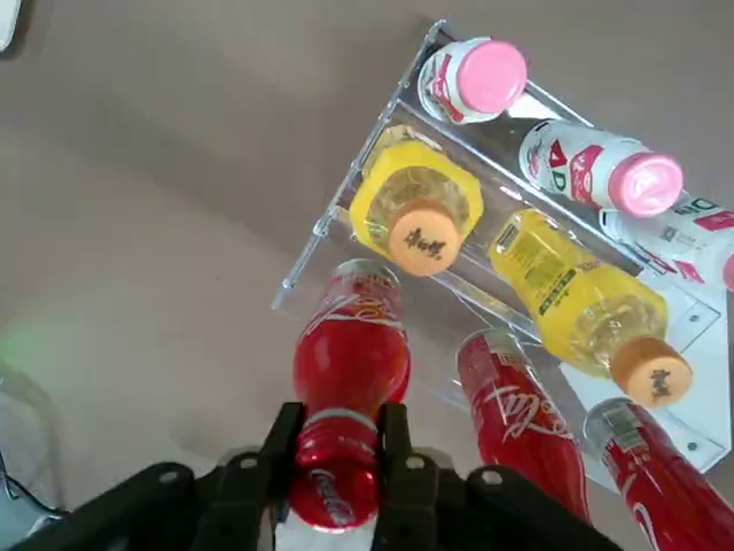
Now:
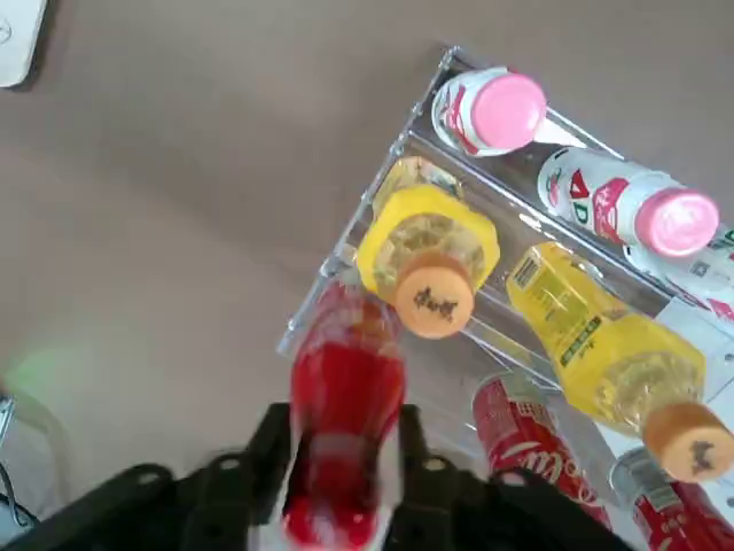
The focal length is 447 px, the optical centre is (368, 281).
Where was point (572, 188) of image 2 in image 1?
[551, 157]
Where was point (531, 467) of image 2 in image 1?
[511, 407]
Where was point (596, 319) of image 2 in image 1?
[571, 271]
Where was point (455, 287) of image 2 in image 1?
[444, 228]
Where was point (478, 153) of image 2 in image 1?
[463, 120]
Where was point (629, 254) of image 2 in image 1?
[604, 224]
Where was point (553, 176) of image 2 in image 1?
[534, 147]
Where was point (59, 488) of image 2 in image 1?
[49, 461]
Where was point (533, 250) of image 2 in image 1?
[514, 217]
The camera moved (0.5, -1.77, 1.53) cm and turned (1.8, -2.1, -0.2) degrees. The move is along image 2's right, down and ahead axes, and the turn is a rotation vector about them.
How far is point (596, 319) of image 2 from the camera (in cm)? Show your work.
In image 1: (571, 271)
Lens distortion: small
Corrected for the turn = (571, 271) rotated by (-1.8, 2.1, 0.2) degrees = (591, 286)
Disparity in y = 286 − 319 = -33 px
Pixels from centre = 286 − 281 = 5 px
Depth = (focal length × move down − pixels from centre × move ahead) / disparity = (447 × (-1.77) − 5 × 1.53) / (-33) = (-791.19 − 7.65) / (-33) = -798.84 / (-33) = 24.2 cm
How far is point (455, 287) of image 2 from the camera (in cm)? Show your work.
In image 1: (444, 228)
Lens distortion: small
Corrected for the turn = (444, 228) rotated by (-1.8, 2.1, 0.2) degrees = (461, 242)
Disparity in y = 242 − 287 = -45 px
Pixels from centre = 242 − 281 = -39 px
Depth = (focal length × move down − pixels from centre × move ahead) / disparity = (447 × (-1.77) − (-39) × 1.53) / (-45) = (-791.19 − (-59.67)) / (-45) = -731.52 / (-45) = 16.3 cm
